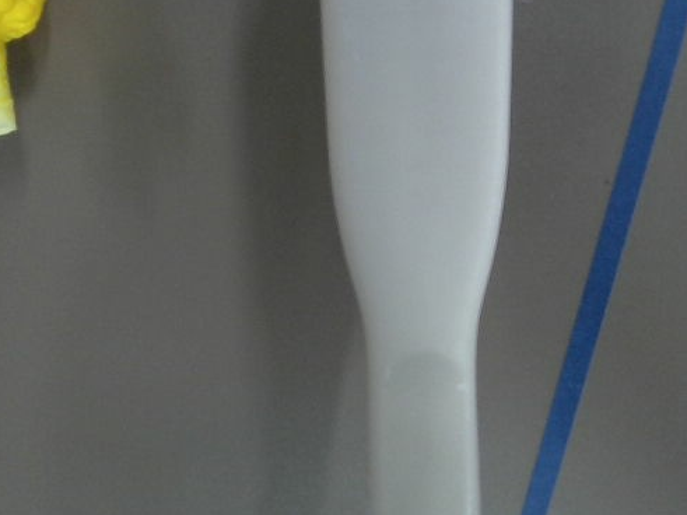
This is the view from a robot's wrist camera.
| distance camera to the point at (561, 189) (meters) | 0.227 |
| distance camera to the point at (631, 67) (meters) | 0.217 |
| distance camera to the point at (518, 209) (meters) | 0.229 |
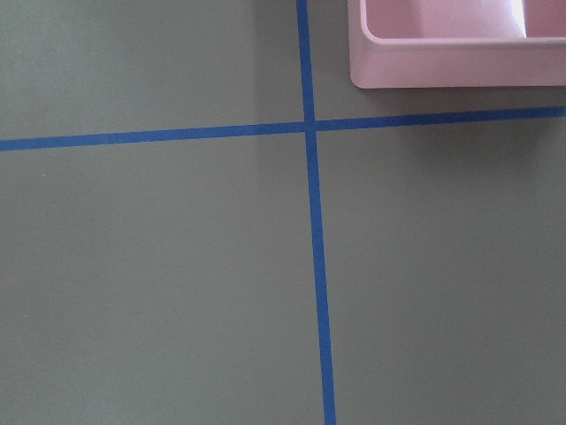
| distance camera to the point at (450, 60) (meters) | 0.306 |
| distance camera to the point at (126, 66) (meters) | 0.377 |
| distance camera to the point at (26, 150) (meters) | 0.370 |
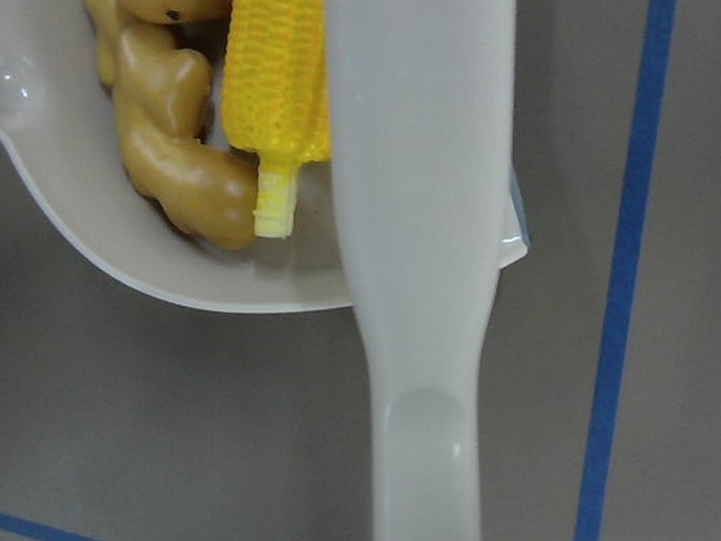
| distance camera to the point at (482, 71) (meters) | 0.119 |
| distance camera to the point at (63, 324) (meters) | 0.344 |
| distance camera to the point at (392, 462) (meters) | 0.125 |
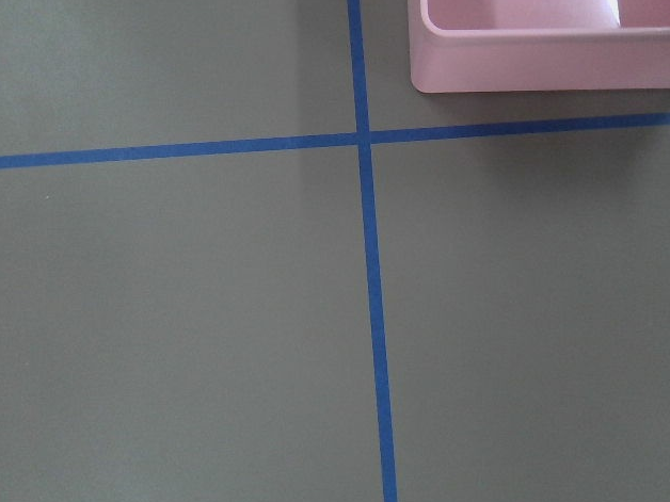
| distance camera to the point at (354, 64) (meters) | 0.385 |
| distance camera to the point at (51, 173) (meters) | 0.377 |
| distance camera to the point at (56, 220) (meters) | 0.374 |
